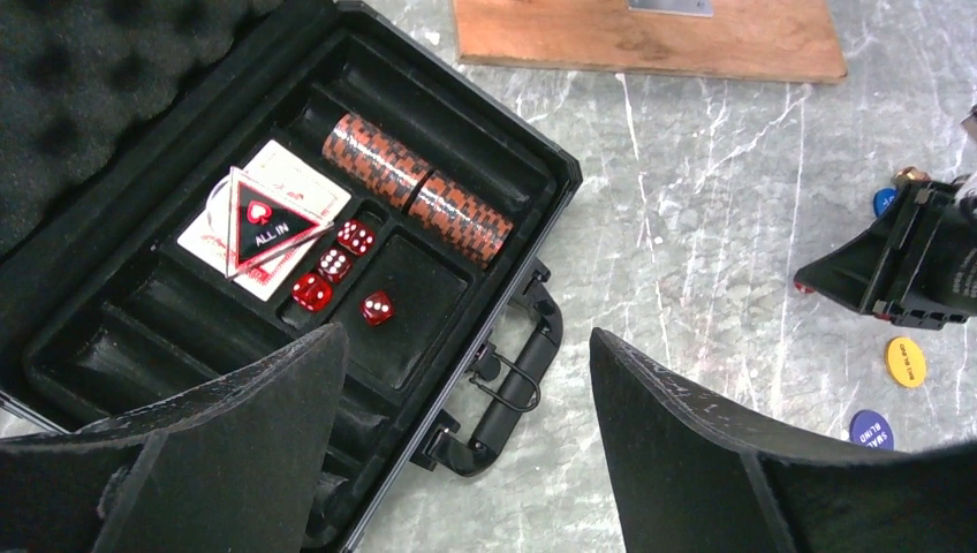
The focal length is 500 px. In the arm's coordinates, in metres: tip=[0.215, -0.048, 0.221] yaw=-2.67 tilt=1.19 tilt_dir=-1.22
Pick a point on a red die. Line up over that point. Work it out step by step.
Red die: at (310, 290)
Where the gripper would land: (392, 384)
Gap right in the picture ≈ -0.058 m
Gap up in the picture ≈ 0.054 m
Picture right, in the arm's axes = (cos(yaw), sin(yaw)) = (cos(-2.67), sin(-2.67)) = (-0.891, -0.454)
Picture up, in the arm's axes = (-sin(yaw), cos(yaw)) = (0.454, -0.891)
Move = gap right · picture right + gap up · picture up = -0.058 · (-0.891, -0.454) + 0.054 · (0.454, -0.891) = (0.076, -0.022) m
Target = tip + move = (0.215, -0.048) + (0.076, -0.022) = (0.291, -0.070) m
Distance to move = √(0.076² + (-0.022)²) = 0.079 m
Lined up before moving (within 0.02 m)? 0.079 ≥ 0.02, so no
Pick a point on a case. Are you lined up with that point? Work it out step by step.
Case: at (130, 325)
Where the gripper would land: (392, 384)
Gap right in the picture ≈ -0.154 m
Gap up in the picture ≈ 0.026 m
Picture right, in the arm's axes = (cos(yaw), sin(yaw)) = (cos(-2.67), sin(-2.67)) = (-0.891, -0.454)
Picture up, in the arm's axes = (-sin(yaw), cos(yaw)) = (0.454, -0.891)
Move = gap right · picture right + gap up · picture up = -0.154 · (-0.891, -0.454) + 0.026 · (0.454, -0.891) = (0.149, 0.047) m
Target = tip + move = (0.215, -0.048) + (0.149, 0.047) = (0.364, -0.001) m
Distance to move = √(0.149² + 0.047²) = 0.156 m
Lined up (within 0.02 m)? 0.156 ≥ 0.02, so no
